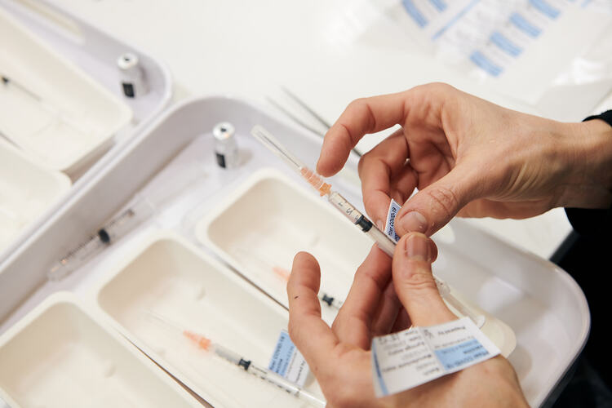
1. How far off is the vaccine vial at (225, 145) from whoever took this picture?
Around 54 centimetres
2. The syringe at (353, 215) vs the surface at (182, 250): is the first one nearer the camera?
Yes
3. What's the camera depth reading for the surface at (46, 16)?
Around 65 centimetres
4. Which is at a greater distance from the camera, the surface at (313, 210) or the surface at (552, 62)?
The surface at (552, 62)
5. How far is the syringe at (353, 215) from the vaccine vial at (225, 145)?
Around 15 centimetres
